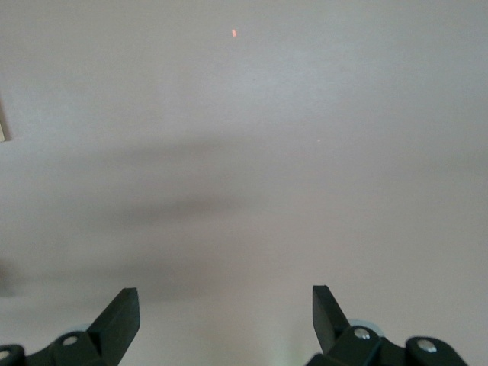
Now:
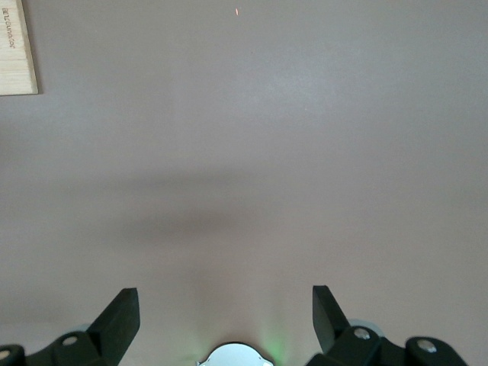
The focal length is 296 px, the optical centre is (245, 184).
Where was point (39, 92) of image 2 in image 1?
[5, 139]
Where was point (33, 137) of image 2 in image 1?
[3, 190]
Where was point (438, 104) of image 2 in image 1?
[466, 128]
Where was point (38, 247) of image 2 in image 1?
[22, 309]
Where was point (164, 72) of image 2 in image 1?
[151, 108]
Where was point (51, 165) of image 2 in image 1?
[28, 220]
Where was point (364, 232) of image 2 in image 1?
[387, 270]
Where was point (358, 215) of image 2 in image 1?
[380, 252]
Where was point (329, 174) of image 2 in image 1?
[346, 211]
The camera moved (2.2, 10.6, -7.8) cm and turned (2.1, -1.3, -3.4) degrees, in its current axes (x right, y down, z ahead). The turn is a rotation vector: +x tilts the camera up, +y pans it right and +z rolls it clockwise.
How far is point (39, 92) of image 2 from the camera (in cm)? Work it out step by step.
In image 1: (5, 139)
Lens distortion: small
Corrected for the turn = (5, 139) rotated by (-2.1, 1.3, 3.4) degrees = (20, 137)
Parallax in y = 137 - 92 = 45 px
Pixels from centre = 137 - 184 = -47 px
Depth = (focal length × move down - pixels from centre × move ahead) / parallax = (296 × 10.6 - (-47) × (-7.8)) / 45 = (3137.6 - 366.6) / 45 = 2771 / 45 = 61.6 cm
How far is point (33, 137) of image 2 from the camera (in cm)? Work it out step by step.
In image 1: (3, 190)
Lens distortion: small
Corrected for the turn = (3, 190) rotated by (-2.1, 1.3, 3.4) degrees = (14, 187)
Parallax in y = 187 - 137 = 50 px
Pixels from centre = 187 - 184 = 3 px
Depth = (focal length × move down - pixels from centre × move ahead) / parallax = (296 × 10.6 - 3 × (-7.8)) / 50 = (3137.6 - (-23.4)) / 50 = 3161 / 50 = 63.2 cm
